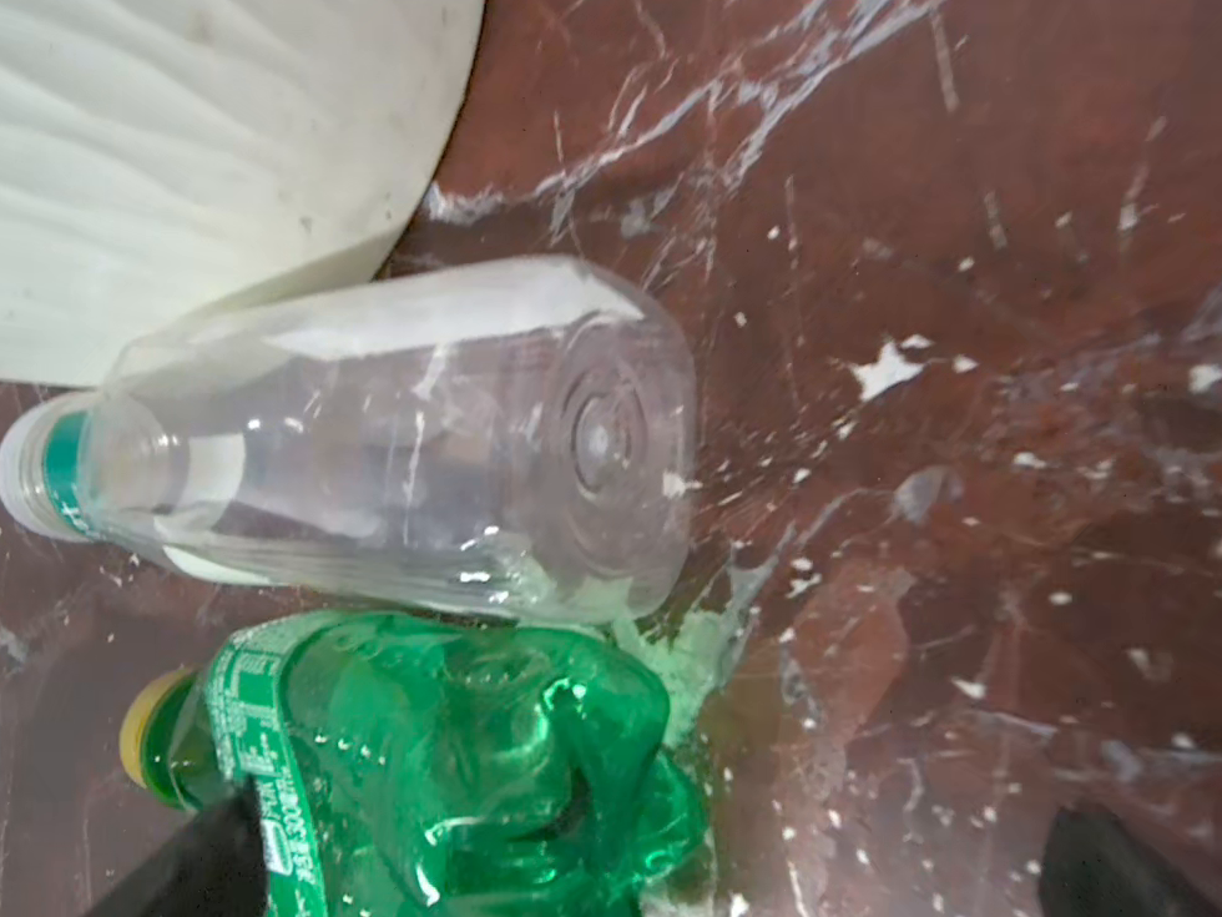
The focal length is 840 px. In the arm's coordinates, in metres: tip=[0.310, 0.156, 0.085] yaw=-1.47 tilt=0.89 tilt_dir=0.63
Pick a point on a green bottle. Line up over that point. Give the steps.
Green bottle: at (476, 797)
Spot straight below the gripper: (844, 748)
Offset right in the picture ≈ -0.042 m
Offset up in the picture ≈ -0.003 m
Picture right, in the arm's axes = (cos(yaw), sin(yaw)) = (cos(-1.47), sin(-1.47)) = (0.101, -0.995)
Picture up, in the arm's axes = (-sin(yaw), cos(yaw)) = (0.995, 0.101)
Move = offset right × picture right + offset up × picture up = -0.042 × (0.101, -0.995) + (-0.003) × (0.995, 0.101) = (-0.007, 0.041) m
Goal = tip + move = (0.310, 0.156) + (-0.007, 0.041) = (0.303, 0.197) m
Distance to move = √((-0.007)² + 0.041²) = 0.042 m
Lined up already (within 0.02 m)? 0.042 ≥ 0.02, so no
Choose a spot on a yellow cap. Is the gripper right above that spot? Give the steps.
Yellow cap: at (136, 735)
Spot straight below the gripper: (844, 748)
Offset right in the picture ≈ -0.174 m
Offset up in the picture ≈ -0.004 m
Picture right, in the arm's axes = (cos(yaw), sin(yaw)) = (cos(-1.47), sin(-1.47)) = (0.101, -0.995)
Picture up, in the arm's axes = (-sin(yaw), cos(yaw)) = (0.995, 0.101)
Move = offset right × picture right + offset up × picture up = -0.174 × (0.101, -0.995) + (-0.004) × (0.995, 0.101) = (-0.022, 0.173) m
Goal = tip + move = (0.310, 0.156) + (-0.022, 0.173) = (0.288, 0.329) m
Distance to move = √((-0.022)² + 0.173²) = 0.174 m
Lined up (within 0.02 m)? 0.174 ≥ 0.02, so no
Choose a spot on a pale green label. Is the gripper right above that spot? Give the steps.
Pale green label: at (252, 661)
Spot straight below the gripper: (844, 748)
Offset right in the picture ≈ -0.108 m
Offset up in the picture ≈ 0.014 m
Picture right, in the arm's axes = (cos(yaw), sin(yaw)) = (cos(-1.47), sin(-1.47)) = (0.101, -0.995)
Picture up, in the arm's axes = (-sin(yaw), cos(yaw)) = (0.995, 0.101)
Move = offset right × picture right + offset up × picture up = -0.108 × (0.101, -0.995) + 0.014 × (0.995, 0.101) = (0.003, 0.109) m
Goal = tip + move = (0.310, 0.156) + (0.003, 0.109) = (0.313, 0.265) m
Distance to move = √(0.003² + 0.109²) = 0.109 m
Lined up (within 0.02 m)? 0.109 ≥ 0.02, so no
